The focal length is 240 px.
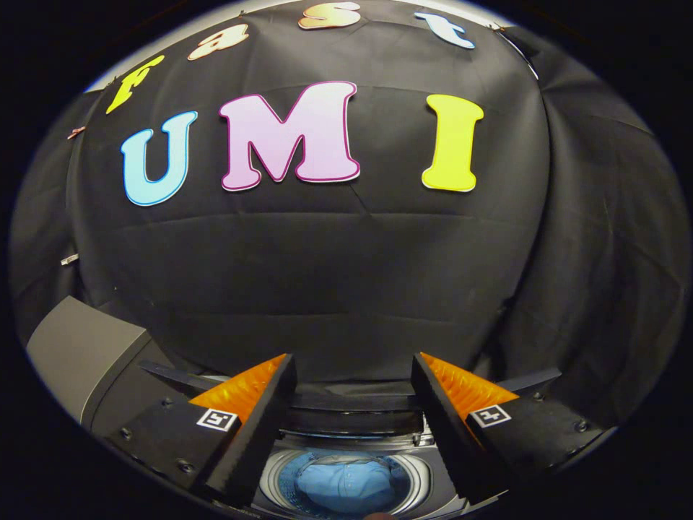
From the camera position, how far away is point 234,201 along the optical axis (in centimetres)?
53.2

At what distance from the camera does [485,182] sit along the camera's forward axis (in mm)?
492

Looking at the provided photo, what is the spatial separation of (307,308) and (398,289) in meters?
0.265

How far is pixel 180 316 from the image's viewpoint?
0.686 metres

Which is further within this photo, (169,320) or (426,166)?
(169,320)

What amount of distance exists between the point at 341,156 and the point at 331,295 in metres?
0.410

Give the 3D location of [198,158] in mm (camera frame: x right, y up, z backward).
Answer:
(-388, 310, -476)

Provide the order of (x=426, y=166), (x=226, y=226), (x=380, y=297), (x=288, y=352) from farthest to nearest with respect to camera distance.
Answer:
(x=288, y=352) → (x=380, y=297) → (x=226, y=226) → (x=426, y=166)

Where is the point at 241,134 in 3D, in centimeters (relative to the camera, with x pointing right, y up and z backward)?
(-25.7, 35.3, -45.8)

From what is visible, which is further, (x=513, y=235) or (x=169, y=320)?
(x=169, y=320)

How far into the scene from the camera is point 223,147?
47.0 cm

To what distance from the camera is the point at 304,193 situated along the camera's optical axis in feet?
1.726

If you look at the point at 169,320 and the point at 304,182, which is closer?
the point at 304,182

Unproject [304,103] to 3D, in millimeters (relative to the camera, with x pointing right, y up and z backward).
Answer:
(-101, 418, -427)

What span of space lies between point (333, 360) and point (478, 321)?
1.692 feet

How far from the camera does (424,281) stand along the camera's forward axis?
614mm

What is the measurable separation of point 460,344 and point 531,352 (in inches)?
10.66

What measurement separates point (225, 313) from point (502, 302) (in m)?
0.903

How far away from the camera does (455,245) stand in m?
0.569

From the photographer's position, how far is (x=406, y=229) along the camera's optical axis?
556 millimetres

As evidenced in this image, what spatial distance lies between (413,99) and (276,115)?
32.2cm

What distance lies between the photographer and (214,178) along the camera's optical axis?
50.4 cm

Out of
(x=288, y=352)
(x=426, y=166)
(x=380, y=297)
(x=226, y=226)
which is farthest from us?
(x=288, y=352)
